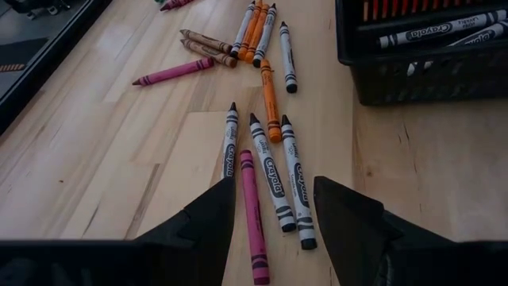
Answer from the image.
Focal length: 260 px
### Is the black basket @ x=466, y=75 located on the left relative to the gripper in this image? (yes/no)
No

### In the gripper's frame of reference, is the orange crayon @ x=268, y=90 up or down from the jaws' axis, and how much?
It's 0.03m up in the gripper's frame.

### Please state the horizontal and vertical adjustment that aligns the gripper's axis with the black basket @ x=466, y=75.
It's 0.10m right and 0.04m up.

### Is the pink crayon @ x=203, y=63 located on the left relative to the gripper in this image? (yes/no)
Yes

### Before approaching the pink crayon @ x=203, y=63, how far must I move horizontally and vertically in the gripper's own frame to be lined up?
Shift 0.06m left and 0.04m up.

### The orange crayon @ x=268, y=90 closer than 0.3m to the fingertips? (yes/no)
Yes

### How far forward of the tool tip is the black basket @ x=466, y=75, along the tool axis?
Looks like 0.04m.

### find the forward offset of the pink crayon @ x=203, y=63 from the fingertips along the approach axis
Approximately 0.16m.

